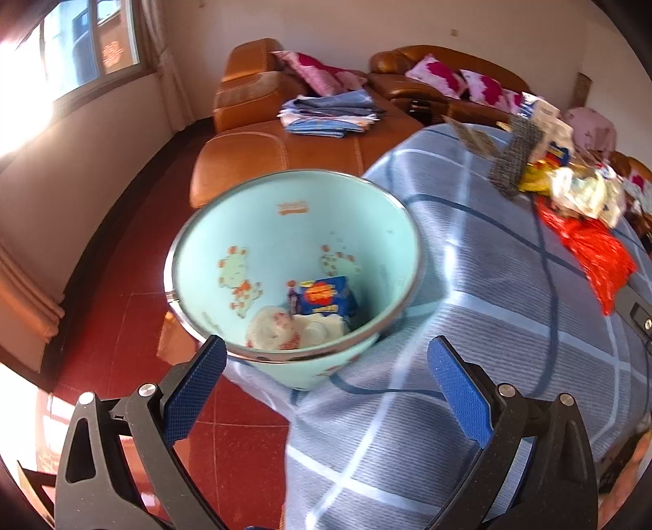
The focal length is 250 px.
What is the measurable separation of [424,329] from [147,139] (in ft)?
7.725

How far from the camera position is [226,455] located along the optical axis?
0.523 meters

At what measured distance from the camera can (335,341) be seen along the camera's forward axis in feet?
0.481

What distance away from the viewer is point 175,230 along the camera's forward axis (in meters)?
1.128

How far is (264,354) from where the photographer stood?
0.470 feet

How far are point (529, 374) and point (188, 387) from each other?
190 millimetres

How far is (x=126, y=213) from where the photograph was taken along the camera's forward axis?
4.241ft

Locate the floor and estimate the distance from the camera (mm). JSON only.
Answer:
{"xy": [122, 294], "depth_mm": 877}

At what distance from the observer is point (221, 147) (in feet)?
2.752

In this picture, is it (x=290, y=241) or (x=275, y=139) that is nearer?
(x=290, y=241)

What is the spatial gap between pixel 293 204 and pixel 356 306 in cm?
16.1

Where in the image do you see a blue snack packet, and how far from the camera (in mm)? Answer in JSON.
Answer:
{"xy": [326, 294], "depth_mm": 333}

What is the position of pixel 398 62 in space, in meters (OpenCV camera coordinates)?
(0.650, -1.848, 1.636)

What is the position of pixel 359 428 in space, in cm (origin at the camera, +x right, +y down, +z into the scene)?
(2.9, 14.3, 19.0)

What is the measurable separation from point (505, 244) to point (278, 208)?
9.96 inches

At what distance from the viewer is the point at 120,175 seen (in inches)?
49.45

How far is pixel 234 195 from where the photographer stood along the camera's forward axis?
258mm

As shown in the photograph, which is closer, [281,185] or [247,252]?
[281,185]

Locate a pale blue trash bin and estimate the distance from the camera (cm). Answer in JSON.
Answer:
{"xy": [252, 228], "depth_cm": 30.0}

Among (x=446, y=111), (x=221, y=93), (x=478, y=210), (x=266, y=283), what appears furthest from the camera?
(x=446, y=111)
